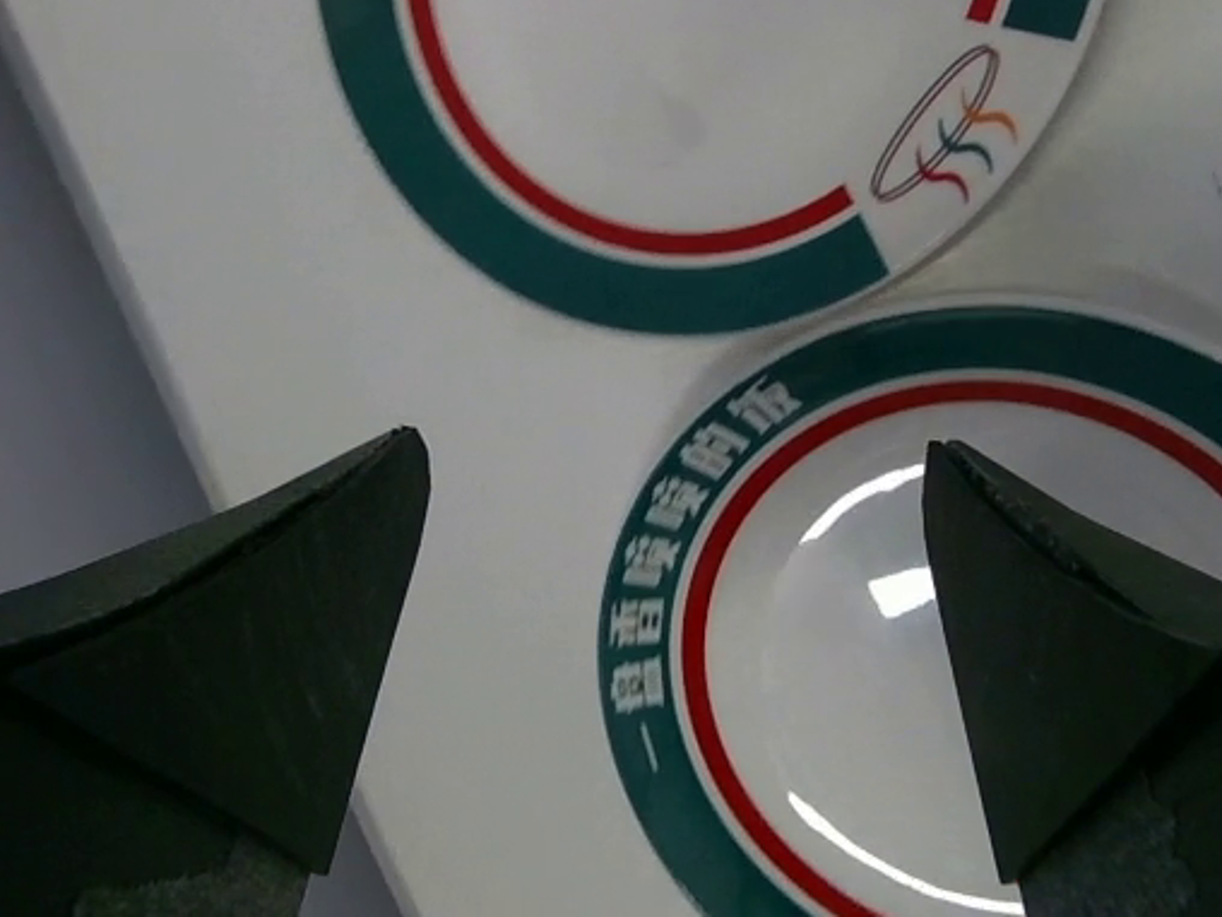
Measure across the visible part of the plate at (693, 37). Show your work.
Actual size: about 18.9 cm
Edges: (330, 46), (1083, 46)
Size in pixels = 1083 - 330 = 753 px
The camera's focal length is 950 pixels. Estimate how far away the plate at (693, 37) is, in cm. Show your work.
Depth = focal length * actual size / size in pixels = 950 * 18.9 / 753 = 23.8 cm
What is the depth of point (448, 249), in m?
0.249
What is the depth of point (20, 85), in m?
0.319
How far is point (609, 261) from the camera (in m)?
0.245
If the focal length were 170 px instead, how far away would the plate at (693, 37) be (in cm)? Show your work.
Depth = focal length * actual size / size in pixels = 170 * 18.9 / 753 = 4.3 cm
